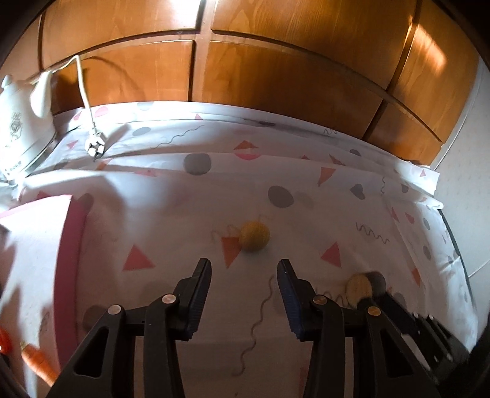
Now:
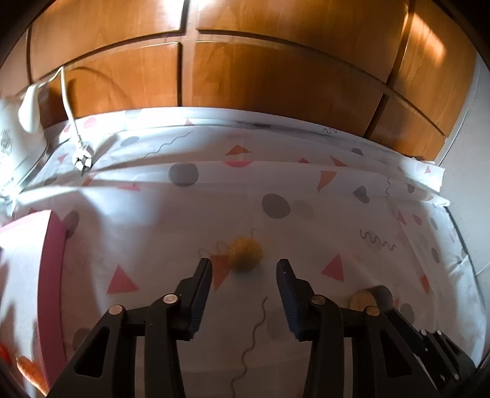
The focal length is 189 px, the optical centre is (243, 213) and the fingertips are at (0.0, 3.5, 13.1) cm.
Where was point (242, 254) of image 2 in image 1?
[252, 235]
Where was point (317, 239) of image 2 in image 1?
[317, 228]
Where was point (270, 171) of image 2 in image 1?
[276, 165]
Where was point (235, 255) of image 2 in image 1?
[246, 236]
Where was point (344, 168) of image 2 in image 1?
[342, 167]
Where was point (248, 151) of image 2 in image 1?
[255, 146]
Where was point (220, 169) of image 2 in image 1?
[231, 161]
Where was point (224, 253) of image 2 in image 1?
[235, 236]
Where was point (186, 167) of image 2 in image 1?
[200, 157]
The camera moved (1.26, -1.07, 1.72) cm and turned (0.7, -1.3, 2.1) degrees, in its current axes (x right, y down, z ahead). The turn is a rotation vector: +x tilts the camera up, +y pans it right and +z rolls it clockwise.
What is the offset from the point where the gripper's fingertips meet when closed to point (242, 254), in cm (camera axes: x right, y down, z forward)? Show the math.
In image 1: (252, 235)
Lens distortion: small
Corrected for the turn = (252, 235) rotated by (-0.7, 1.3, -2.1) degrees = (257, 237)
Parallax in y = 237 - 254 = -17 px
Pixels from centre = 237 - 213 = 24 px
Depth = (focal length * move down - pixels from centre * move ahead) / parallax = (189 * (-1.07) - 24 * 1.72) / (-17) = (-202.23 - 41.28) / (-17) = -243.51 / (-17) = 14.3 cm
Right of the camera = (x - centre x) * depth / focal length = (242 - 243) * 14.3 / 189 = -0.1 cm
Down from the camera = (y - centre y) * depth / focal length = (254 - 213) * 14.3 / 189 = 3.1 cm
From the fingertips = (right, down, depth) - fingertips = (-0.1, 3.1, 14.3) - (0.0, 3.5, 13.1) = (-0.1, -0.4, 1.2) cm
Between the fingers? maybe
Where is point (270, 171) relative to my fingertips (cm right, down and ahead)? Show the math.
In image 1: (276, 165)
Lens distortion: small
Corrected for the turn = (276, 165) rotated by (-0.7, 1.3, -2.1) degrees = (279, 166)
Parallax in x = 279 - 270 = 9 px, too small to triangulate
Depth by eye ~ 19.4 cm
Right of the camera ~ 2.9 cm
Down from the camera ~ -4.5 cm
From the fingertips = (right, down, depth) - fingertips = (2.9, -4.5, 19.4) - (0.0, 3.5, 13.1) = (2.9, -8.0, 6.3) cm
Between the fingers? no
